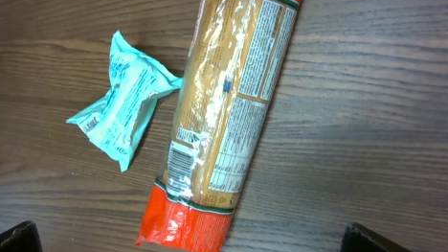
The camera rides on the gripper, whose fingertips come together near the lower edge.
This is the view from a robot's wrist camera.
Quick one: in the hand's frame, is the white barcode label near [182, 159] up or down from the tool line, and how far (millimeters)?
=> 64 mm down
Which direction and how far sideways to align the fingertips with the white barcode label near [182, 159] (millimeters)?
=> 6 mm to the left
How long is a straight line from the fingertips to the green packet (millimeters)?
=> 233 mm
